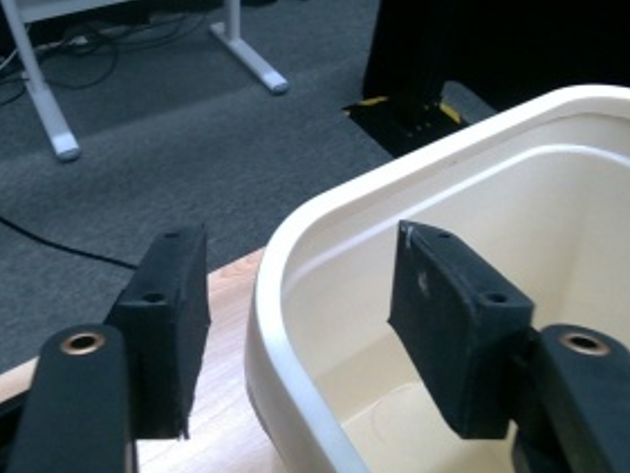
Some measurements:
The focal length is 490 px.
Question: What's the z-distance of the bin at (563, 189) from the camera (m)?
Answer: Approximately 0.2 m.

Question: Is the camera closer to the spot at pixel (586, 375) than to the spot at pixel (97, 184)? Write 1 for yes and 0 for no.
Answer: 1

Question: Does the spot at pixel (321, 151) fall at a range of less than 0.7 m from the camera? Write 1 for yes and 0 for no.
Answer: 0

Question: Work out how far the spot at pixel (249, 223) is from the camera's viewpoint. Measure in m.
Answer: Approximately 1.3 m.

Question: The spot at pixel (586, 375) from the spot at pixel (97, 184), distance (m)?
Answer: Approximately 1.4 m.

